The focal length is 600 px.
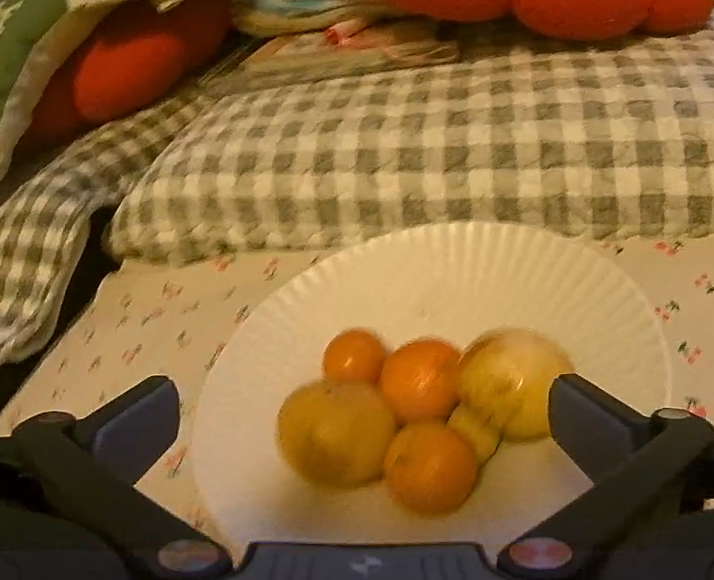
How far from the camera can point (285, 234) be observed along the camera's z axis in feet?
1.364

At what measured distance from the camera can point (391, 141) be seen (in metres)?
0.386

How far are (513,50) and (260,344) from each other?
31.1 cm

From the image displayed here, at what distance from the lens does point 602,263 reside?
0.885ft

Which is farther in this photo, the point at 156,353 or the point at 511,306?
the point at 156,353

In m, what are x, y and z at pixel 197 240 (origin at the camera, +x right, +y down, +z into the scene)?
(-0.121, -0.036, 0.438)

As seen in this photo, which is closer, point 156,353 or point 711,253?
point 711,253

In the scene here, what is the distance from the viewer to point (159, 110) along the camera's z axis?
1.931ft

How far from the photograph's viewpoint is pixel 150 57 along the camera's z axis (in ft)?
1.837

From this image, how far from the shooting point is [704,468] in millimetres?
76

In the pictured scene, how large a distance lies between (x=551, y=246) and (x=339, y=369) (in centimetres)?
12.3

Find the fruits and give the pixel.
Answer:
(416, 419)

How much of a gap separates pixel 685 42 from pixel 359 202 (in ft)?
0.969

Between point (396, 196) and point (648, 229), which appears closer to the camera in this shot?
point (648, 229)

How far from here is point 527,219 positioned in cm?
35.4

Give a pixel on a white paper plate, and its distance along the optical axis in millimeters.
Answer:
[448, 275], 317 millimeters

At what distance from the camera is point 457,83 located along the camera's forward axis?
41.2 cm

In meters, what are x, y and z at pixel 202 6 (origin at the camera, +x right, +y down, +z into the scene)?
(-0.173, -0.311, 0.591)

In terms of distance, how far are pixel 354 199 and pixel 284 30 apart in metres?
0.301
